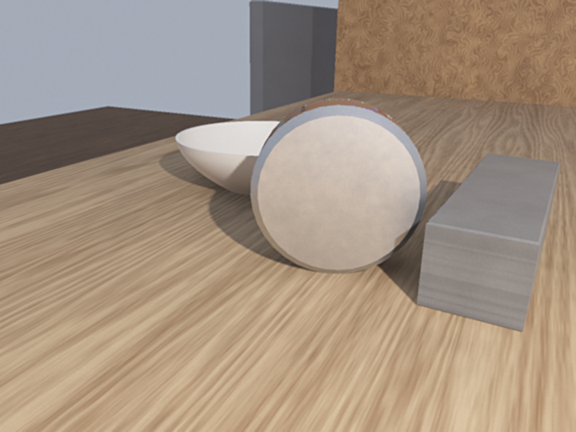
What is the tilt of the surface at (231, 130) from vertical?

21°

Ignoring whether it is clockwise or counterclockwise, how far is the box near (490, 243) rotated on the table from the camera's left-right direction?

61°

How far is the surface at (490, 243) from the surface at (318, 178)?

81 mm

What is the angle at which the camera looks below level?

20°

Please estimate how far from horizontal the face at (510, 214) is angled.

0°

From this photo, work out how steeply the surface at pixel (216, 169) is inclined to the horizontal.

55°

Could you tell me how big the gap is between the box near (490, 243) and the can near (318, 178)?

8 mm

